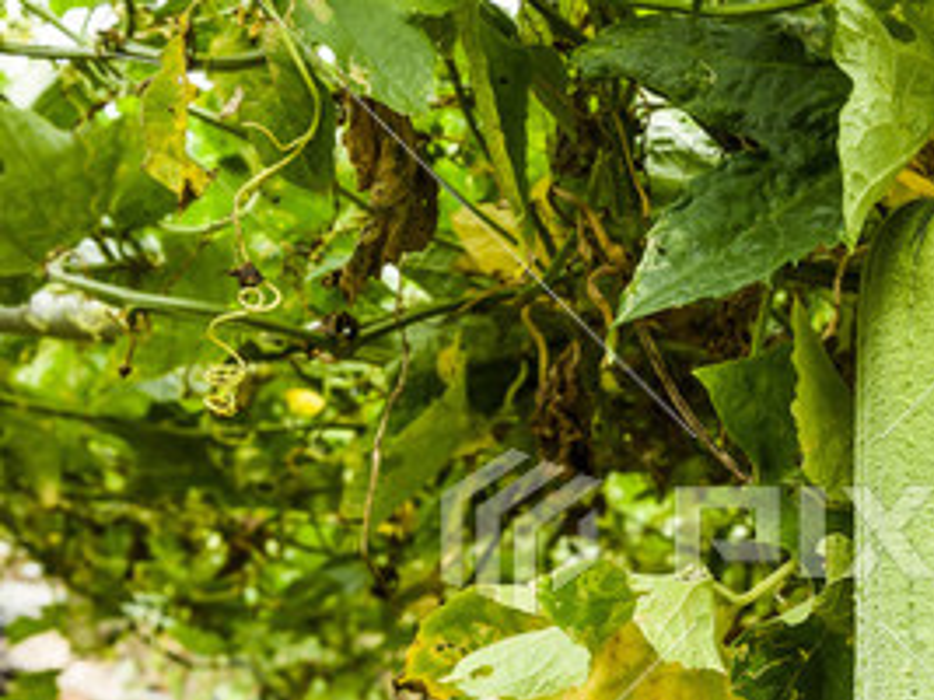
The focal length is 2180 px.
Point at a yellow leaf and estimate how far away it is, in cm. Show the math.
Location: (169, 124)
Edges: (169, 40), (183, 204)
Size in the image = √((183 − 169)² + (204 − 40)²) = 165 px
Physical size ≈ 7.1 cm
Distance from the camera = focal length × physical size / size in the image = 2180 × 7.1 / 165 = 93.8 cm
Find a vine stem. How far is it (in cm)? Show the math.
Location: (176, 306)
Edges: (50, 278), (323, 341)
Size in the image = √((323 − 50)² + (341 − 278)²) = 280 px
Physical size ≈ 14.7 cm
Distance from the camera = focal length × physical size / size in the image = 2180 × 14.7 / 280 = 114.5 cm
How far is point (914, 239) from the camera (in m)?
0.82
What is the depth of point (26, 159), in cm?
108.1
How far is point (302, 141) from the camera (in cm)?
96.5
